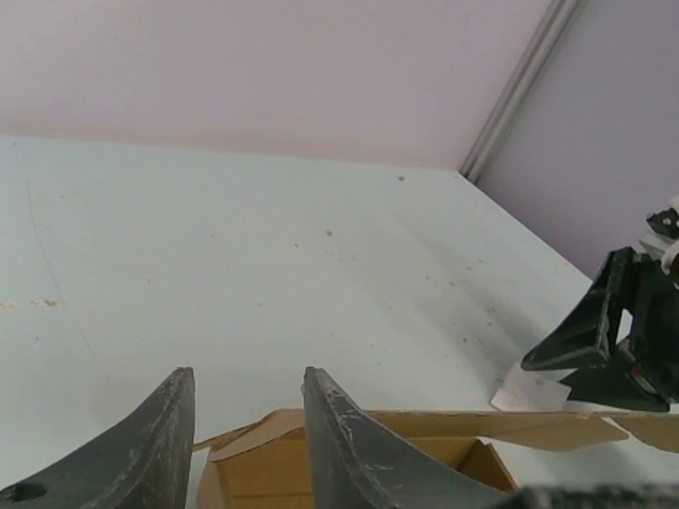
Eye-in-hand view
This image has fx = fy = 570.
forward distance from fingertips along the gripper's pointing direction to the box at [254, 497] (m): 0.042
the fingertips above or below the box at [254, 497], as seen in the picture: above
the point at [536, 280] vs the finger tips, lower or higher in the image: higher
